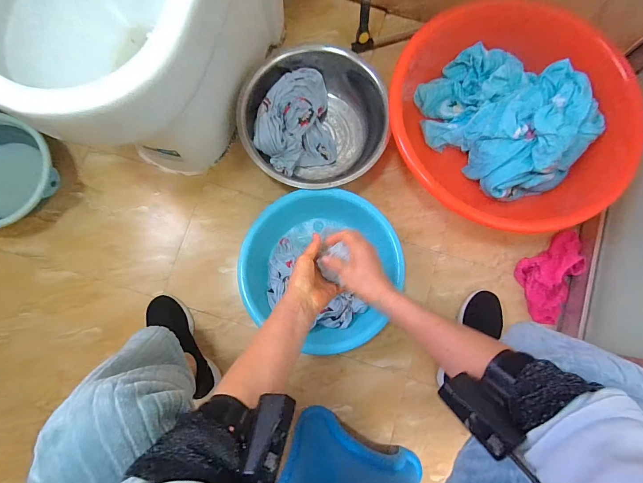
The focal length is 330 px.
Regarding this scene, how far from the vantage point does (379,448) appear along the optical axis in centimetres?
73.5

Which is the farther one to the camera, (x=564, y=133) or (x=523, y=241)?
(x=523, y=241)

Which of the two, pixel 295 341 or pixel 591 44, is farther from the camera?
pixel 591 44

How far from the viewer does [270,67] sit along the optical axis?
2.574 ft

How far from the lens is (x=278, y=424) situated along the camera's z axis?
299 millimetres

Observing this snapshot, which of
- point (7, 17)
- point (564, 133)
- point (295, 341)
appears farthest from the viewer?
point (564, 133)

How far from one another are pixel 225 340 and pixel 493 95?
0.848 meters

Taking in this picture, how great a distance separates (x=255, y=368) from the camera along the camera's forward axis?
0.359 metres

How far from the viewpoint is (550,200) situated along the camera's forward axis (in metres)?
0.783

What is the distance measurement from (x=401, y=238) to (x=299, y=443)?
20.09 inches

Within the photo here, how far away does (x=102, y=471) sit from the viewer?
11.00 inches

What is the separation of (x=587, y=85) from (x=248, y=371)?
87.7 centimetres

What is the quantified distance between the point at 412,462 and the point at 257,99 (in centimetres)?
88.5

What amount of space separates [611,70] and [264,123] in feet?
2.539

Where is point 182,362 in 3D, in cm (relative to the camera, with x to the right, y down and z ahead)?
(-25.0, 21.9, 59.8)

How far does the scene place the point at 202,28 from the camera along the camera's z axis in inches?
20.39

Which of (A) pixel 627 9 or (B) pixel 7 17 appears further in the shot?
(A) pixel 627 9

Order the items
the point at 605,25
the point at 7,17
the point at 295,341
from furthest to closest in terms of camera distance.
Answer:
the point at 605,25 > the point at 7,17 > the point at 295,341

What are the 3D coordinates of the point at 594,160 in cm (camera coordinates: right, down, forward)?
(62.0, -18.2, 74.2)

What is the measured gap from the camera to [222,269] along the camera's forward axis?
802 millimetres

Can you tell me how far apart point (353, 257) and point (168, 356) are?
1.207 ft

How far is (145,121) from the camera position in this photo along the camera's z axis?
519 millimetres

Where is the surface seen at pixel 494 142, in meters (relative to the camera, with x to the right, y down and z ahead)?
(0.390, -0.223, 0.744)
